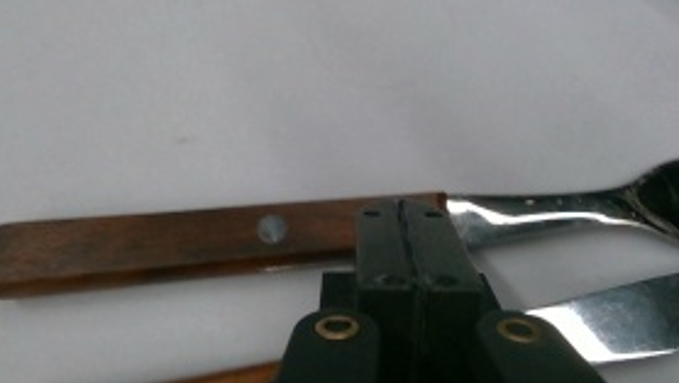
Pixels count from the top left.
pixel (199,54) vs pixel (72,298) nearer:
Pixel (72,298)
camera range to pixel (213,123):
13.4 cm
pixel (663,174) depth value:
11.8 cm
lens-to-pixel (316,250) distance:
10.8 cm
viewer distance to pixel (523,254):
11.5 cm
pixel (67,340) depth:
11.2 cm
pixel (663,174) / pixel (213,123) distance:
10.6 cm
